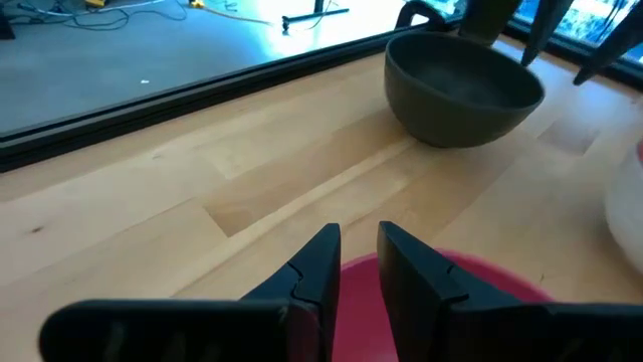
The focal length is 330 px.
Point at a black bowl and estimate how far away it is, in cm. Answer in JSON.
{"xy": [438, 105], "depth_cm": 27.2}
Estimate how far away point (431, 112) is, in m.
0.28
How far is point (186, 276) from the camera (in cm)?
20.6
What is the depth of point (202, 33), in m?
2.26
